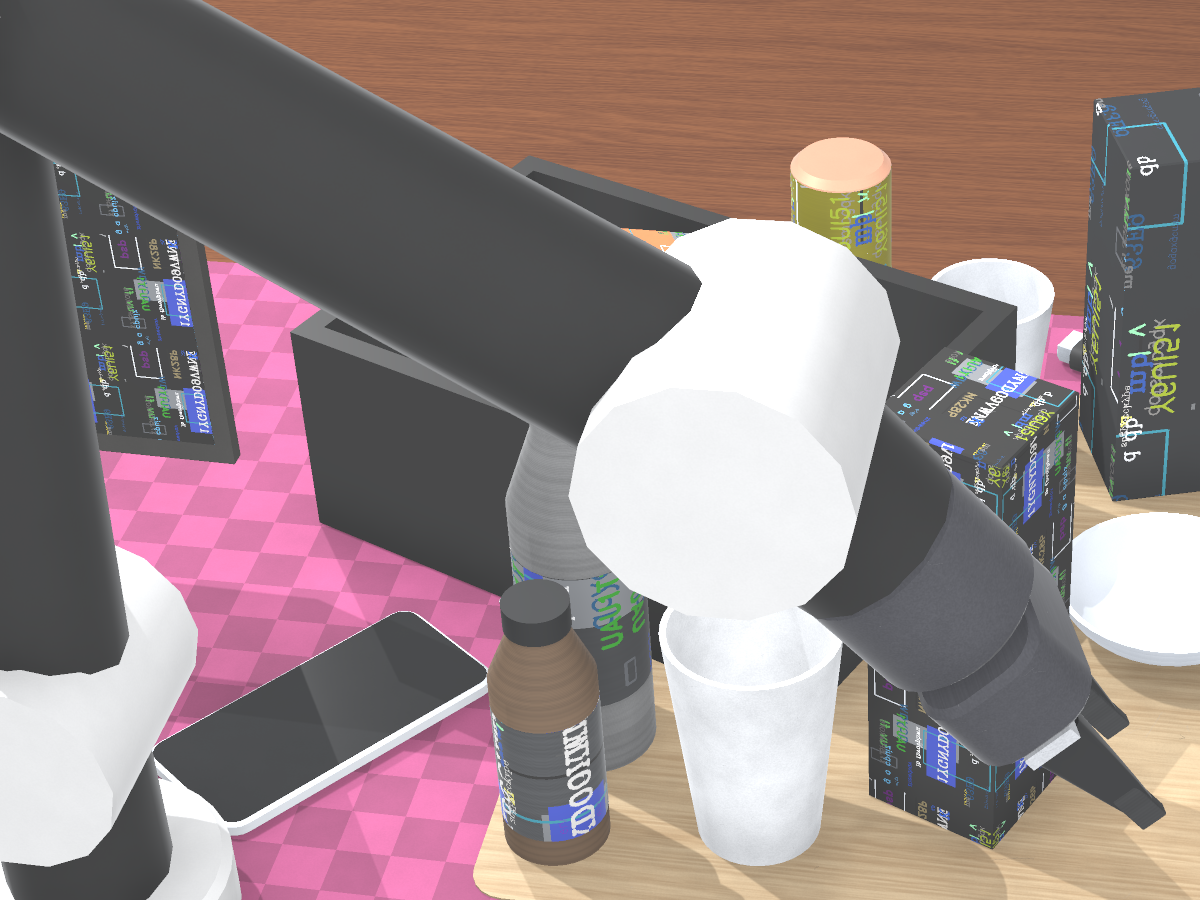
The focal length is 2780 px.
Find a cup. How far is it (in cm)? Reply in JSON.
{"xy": [754, 730], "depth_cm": 117.4}
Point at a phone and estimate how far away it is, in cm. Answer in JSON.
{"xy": [322, 720], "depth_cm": 132.1}
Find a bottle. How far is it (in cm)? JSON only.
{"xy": [547, 729], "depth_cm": 119.4}
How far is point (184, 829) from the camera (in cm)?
122.7
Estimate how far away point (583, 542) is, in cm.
121.0
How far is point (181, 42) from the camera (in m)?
0.92
